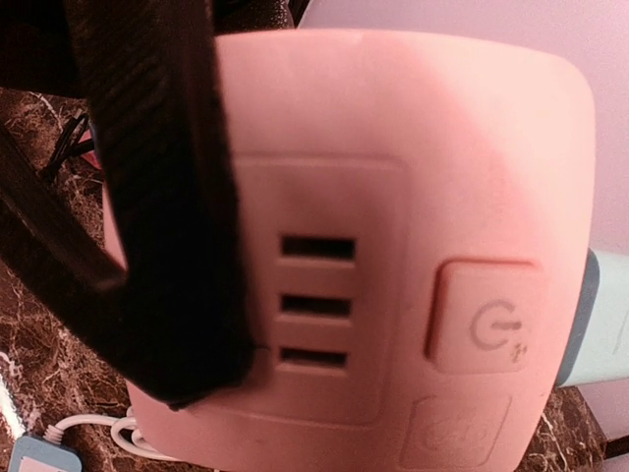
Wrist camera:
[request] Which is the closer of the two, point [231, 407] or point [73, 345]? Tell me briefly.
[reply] It looks like point [231, 407] is nearer.
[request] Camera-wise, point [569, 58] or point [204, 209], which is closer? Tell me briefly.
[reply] I'd say point [204, 209].
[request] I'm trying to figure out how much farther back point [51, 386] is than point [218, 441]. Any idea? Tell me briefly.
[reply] Depth difference is 0.150 m.
